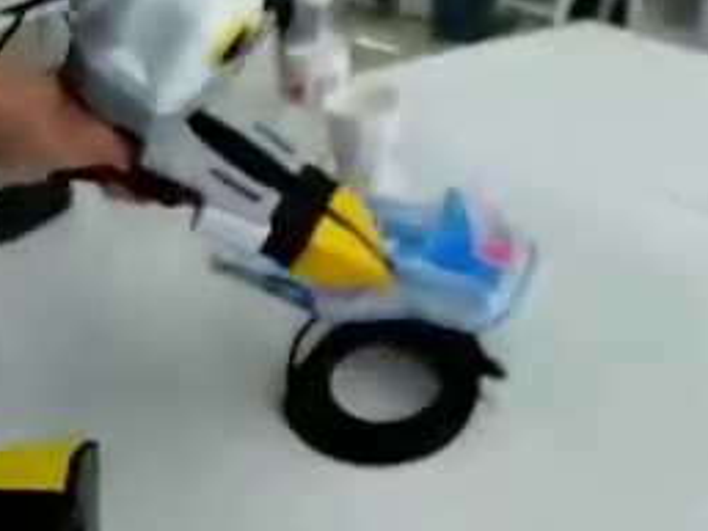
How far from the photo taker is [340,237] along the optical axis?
0.887 feet

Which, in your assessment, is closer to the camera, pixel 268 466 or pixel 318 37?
pixel 268 466

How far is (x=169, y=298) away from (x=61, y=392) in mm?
107

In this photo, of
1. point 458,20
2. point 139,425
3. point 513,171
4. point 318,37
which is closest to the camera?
point 139,425

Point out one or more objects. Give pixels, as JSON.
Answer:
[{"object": "black cable coil", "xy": [381, 386]}]

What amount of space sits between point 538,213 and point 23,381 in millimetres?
414

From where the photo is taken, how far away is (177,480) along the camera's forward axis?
28.0cm

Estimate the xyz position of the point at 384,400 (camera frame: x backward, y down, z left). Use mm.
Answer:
(-319, 75, -16)

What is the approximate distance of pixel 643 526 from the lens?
9.28 inches

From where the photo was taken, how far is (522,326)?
36.2 cm

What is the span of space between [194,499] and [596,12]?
3.16m

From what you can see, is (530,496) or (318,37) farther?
(318,37)

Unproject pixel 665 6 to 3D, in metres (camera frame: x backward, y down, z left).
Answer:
(-1.938, -1.023, -1.251)

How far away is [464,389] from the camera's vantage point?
310 millimetres

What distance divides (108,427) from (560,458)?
0.25 m

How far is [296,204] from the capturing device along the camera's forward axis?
0.27 m

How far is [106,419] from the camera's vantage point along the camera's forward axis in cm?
31.1

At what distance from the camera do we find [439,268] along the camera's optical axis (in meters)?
0.29
